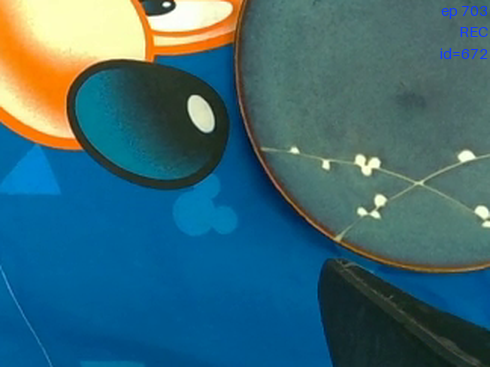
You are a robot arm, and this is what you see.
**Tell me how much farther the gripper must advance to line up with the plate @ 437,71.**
approximately 0.181 m

